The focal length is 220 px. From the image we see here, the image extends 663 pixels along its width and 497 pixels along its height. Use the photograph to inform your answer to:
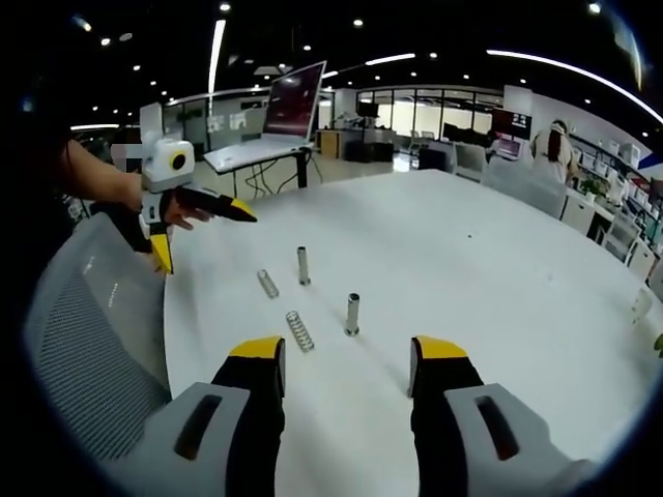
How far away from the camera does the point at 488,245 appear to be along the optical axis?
406 millimetres

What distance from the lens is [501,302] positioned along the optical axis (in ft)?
0.86

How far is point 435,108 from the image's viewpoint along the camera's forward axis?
4530 mm

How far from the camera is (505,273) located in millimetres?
321

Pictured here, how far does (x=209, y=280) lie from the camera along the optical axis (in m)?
0.30

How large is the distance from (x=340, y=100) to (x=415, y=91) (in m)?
2.12

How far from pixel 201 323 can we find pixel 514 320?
0.43 meters

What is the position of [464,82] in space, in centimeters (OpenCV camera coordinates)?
(313.6, -409.0, 373.7)

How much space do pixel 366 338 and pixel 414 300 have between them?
0.302 feet

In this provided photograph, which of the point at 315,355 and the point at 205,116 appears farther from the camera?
the point at 205,116

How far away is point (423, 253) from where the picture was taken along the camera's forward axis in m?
0.38

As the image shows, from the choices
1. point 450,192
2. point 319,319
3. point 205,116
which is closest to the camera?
point 319,319

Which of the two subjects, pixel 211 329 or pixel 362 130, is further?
pixel 362 130

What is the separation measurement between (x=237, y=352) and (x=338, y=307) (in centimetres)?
19.6

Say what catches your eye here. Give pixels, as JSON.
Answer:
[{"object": "grey mesh chair", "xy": [94, 343]}]

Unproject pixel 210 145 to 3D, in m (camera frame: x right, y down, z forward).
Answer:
(-3.269, -2.496, 4.448)

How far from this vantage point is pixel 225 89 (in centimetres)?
400.8

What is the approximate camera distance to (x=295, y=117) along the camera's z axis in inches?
21.32
